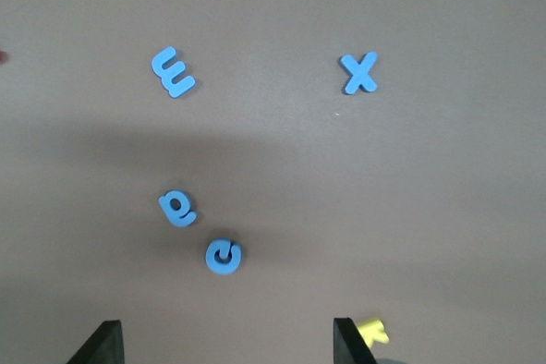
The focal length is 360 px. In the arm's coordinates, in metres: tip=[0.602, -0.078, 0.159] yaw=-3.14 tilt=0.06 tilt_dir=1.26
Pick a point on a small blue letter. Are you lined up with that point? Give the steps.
Small blue letter: at (181, 216)
Spot straight below the gripper: (242, 229)
Error right in the picture ≈ -0.053 m
Error up in the picture ≈ 0.014 m
Picture right, in the arm's axes = (cos(yaw), sin(yaw)) = (cos(-3.14), sin(-3.14)) = (-1.000, -0.002)
Picture up, in the arm's axes = (-sin(yaw), cos(yaw)) = (0.002, -1.000)
Move = error right × picture right + error up × picture up = -0.053 × (-1.000, -0.002) + 0.014 × (0.002, -1.000) = (0.053, -0.014) m
New position = tip + move = (0.602, -0.078) + (0.053, -0.014) = (0.655, -0.092) m
Length of the move = √(0.053² + (-0.014)²) = 0.055 m
Lined up (within 0.02 m)? 0.055 ≥ 0.02, so no
